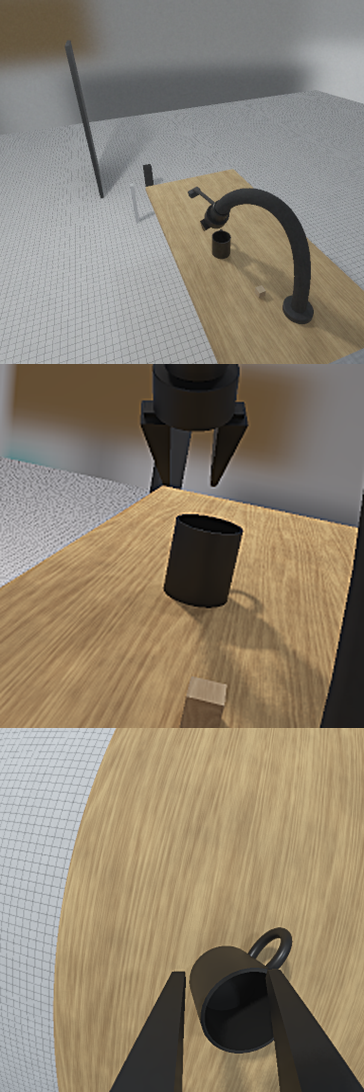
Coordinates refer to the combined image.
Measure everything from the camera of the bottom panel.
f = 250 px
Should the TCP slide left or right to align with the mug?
right
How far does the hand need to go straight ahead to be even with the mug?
0.063 meters
